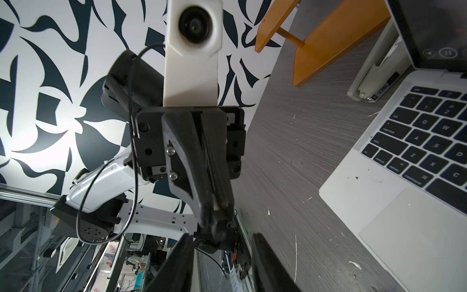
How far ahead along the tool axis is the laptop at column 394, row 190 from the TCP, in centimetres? About 10.2 centimetres along the axis.
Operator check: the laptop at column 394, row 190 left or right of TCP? For the laptop at column 394, row 190, it's right.
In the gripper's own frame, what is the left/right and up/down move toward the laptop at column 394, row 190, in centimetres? Move the gripper 21.6 centimetres to the right and 5.0 centimetres down.
